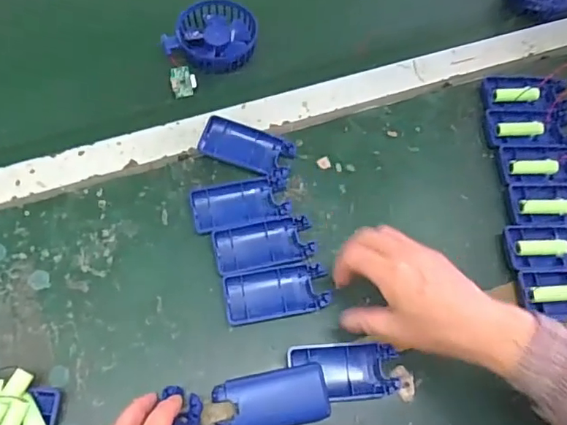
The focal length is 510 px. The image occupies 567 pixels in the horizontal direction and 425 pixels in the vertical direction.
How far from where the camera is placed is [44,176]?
1.623ft

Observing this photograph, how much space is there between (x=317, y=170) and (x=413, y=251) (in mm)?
157

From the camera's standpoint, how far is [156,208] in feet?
1.629

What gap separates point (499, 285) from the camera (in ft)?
1.650

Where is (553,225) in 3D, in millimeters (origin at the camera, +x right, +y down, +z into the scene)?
(269, 12, 518)

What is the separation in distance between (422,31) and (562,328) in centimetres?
46.6

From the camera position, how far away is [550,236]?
512 millimetres

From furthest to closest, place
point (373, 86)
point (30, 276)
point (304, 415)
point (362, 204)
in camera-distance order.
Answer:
point (373, 86), point (362, 204), point (30, 276), point (304, 415)

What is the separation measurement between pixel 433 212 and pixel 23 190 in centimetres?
40.5

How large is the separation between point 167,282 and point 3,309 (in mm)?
144

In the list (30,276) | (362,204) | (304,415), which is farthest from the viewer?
(362,204)

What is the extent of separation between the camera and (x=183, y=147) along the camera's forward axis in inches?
20.51

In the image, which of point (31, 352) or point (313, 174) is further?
point (313, 174)

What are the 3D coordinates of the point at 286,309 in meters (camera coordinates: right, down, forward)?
(0.003, 0.087, 0.464)

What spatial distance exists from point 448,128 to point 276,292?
265mm

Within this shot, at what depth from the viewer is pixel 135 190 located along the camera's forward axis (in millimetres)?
500

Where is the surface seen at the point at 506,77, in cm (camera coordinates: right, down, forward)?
(25.3, -15.3, 58.4)

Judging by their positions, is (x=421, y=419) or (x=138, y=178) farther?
(x=138, y=178)

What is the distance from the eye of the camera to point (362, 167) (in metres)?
0.536

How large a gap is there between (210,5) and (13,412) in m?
0.458

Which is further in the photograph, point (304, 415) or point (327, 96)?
point (327, 96)

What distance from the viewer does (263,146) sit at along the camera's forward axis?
1.727 ft

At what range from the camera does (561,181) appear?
1.775ft
